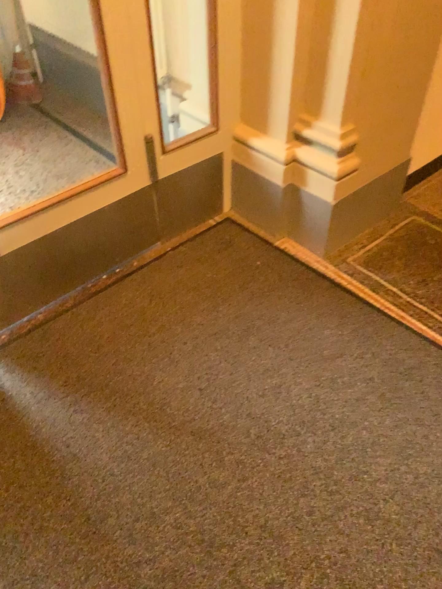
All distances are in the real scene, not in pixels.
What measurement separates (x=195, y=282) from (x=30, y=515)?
1030mm

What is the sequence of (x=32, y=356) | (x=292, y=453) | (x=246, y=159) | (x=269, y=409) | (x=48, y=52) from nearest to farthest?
(x=292, y=453)
(x=269, y=409)
(x=32, y=356)
(x=246, y=159)
(x=48, y=52)

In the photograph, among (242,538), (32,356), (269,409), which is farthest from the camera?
(32,356)

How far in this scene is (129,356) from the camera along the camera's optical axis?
1.75 metres

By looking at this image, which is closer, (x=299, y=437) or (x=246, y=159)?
(x=299, y=437)

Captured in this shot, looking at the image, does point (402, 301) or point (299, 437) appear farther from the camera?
point (402, 301)

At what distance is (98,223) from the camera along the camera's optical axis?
6.23 ft

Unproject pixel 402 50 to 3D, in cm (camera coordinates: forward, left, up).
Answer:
(176, -66, 85)

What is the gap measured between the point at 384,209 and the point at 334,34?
3.18ft

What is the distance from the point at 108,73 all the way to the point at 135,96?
0.14 meters

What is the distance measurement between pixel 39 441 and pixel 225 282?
0.92 m

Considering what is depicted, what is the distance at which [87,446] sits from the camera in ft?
4.90

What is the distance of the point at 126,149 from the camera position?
1.82 metres

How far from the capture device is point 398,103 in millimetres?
1941

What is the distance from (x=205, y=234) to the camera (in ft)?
7.46

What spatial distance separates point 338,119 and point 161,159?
70 cm

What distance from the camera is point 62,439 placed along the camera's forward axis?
1510 mm

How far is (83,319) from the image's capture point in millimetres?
1893

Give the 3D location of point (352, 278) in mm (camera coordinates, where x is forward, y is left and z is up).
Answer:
(2043, -552, 41)

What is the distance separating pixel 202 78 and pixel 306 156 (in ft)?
2.10

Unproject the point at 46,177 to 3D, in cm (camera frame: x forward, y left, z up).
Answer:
(267, 95, 61)

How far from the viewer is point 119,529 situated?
1.32 metres

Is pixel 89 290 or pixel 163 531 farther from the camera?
pixel 89 290
